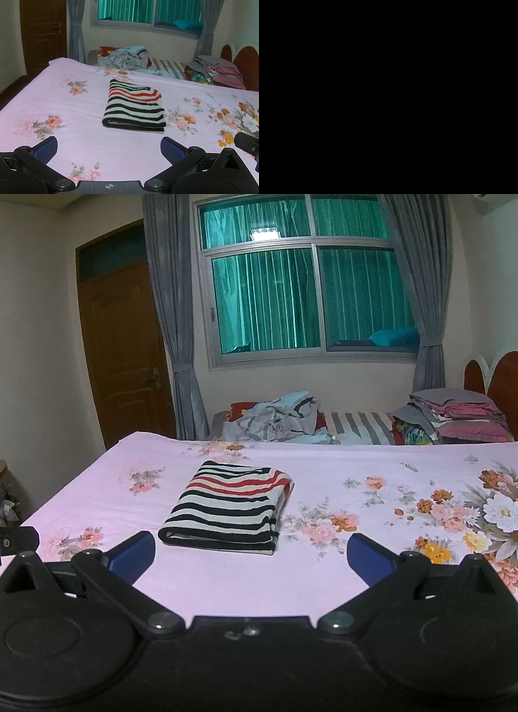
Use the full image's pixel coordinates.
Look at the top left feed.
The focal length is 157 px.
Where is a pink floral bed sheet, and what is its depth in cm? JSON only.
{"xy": [72, 139], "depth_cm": 47.1}
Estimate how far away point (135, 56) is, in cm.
173.0
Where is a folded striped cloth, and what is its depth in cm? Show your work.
Position in the image: (134, 109)
Edges: (107, 102), (165, 114)
Size in the image = sqrt((165 - 107)^2 + (114 - 102)^2) = 59 px
Physical size: about 22.0 cm
Distance = focal length * physical size / size in the image = 157 * 22.0 / 59 = 58.5 cm
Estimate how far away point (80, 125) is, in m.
0.52
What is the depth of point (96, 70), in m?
0.89
